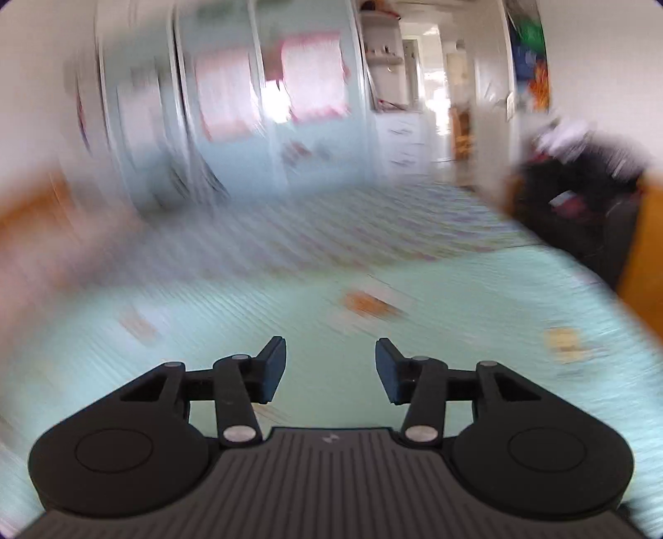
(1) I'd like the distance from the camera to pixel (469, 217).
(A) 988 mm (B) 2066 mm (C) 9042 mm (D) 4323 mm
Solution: A
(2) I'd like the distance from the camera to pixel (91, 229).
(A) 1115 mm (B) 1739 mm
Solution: A
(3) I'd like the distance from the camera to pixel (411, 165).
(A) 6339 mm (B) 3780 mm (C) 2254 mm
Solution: C
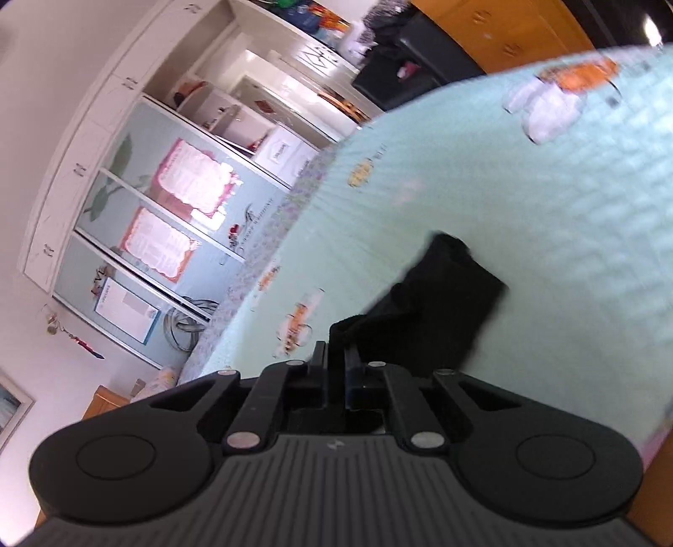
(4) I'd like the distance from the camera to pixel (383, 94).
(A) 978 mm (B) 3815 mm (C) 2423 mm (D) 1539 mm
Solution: D
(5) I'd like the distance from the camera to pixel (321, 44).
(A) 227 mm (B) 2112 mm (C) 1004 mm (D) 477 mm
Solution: B
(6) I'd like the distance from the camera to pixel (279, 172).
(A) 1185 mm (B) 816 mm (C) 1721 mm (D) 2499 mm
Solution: D
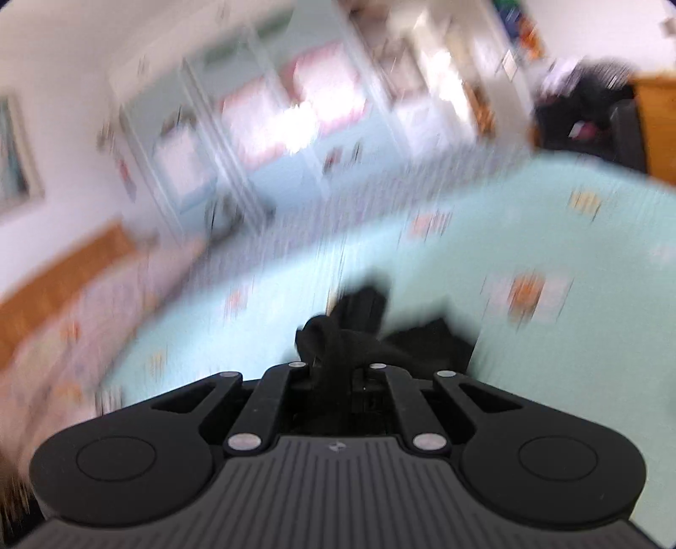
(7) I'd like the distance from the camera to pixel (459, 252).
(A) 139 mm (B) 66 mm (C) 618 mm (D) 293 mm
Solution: C
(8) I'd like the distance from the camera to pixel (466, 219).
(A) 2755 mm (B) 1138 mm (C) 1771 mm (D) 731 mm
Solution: D
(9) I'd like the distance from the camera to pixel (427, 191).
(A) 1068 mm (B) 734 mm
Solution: A
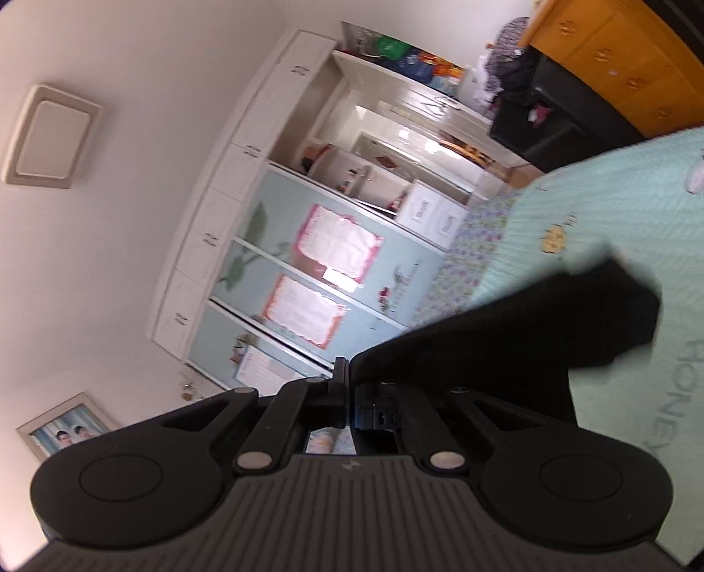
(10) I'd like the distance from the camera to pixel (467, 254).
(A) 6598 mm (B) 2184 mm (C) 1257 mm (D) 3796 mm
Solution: C
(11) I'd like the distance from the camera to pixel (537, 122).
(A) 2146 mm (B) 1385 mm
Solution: B
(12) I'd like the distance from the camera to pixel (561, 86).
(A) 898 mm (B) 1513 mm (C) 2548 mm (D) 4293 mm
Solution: A
